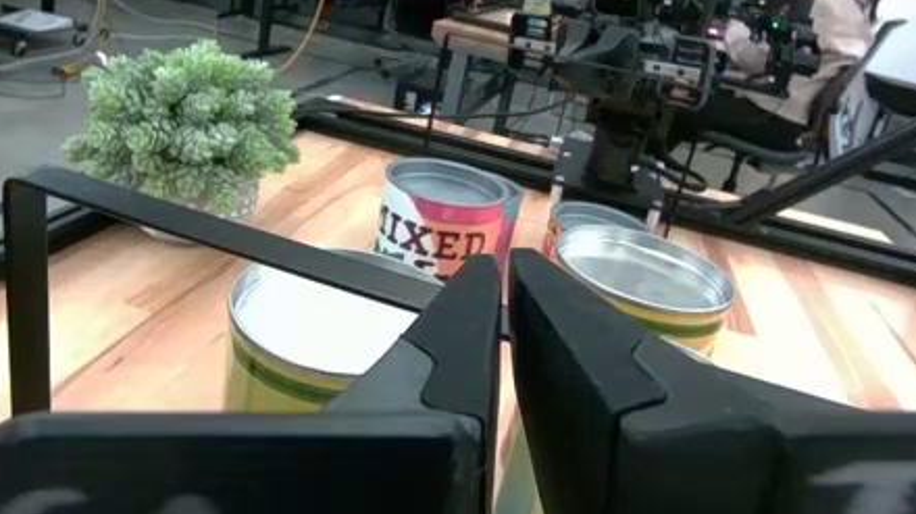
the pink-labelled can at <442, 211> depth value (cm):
26
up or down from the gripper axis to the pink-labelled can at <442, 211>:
down
